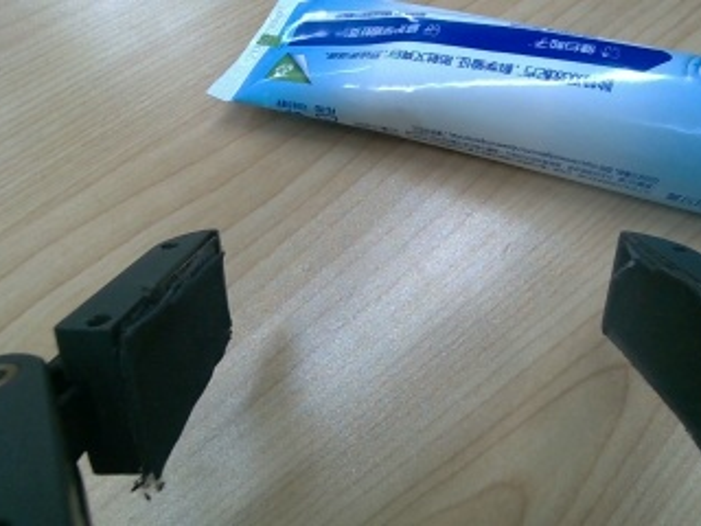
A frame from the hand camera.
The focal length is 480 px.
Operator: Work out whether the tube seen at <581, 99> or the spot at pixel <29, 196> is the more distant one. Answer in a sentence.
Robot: The spot at pixel <29, 196> is the more distant one.
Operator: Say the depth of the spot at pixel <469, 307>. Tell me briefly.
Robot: 0.125 m from the camera.
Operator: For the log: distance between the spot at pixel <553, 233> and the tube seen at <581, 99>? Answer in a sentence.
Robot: It's about 0.037 m.
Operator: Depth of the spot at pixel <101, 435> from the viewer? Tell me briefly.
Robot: Roughly 0.071 m.
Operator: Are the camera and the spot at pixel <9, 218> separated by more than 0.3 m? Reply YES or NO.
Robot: NO
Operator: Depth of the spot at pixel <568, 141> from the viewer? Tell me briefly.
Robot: Somewhere near 0.118 m.
